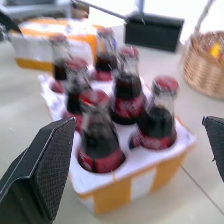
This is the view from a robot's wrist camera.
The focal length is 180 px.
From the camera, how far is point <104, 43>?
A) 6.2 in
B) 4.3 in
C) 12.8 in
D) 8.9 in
C) 12.8 in
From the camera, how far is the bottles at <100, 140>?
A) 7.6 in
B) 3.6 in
A) 7.6 in
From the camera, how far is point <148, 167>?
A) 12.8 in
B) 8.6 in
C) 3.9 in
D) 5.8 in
B) 8.6 in
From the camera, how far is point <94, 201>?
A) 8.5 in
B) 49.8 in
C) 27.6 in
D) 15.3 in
A) 8.5 in
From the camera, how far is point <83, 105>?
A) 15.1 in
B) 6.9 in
B) 6.9 in
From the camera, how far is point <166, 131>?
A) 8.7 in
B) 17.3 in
A) 8.7 in
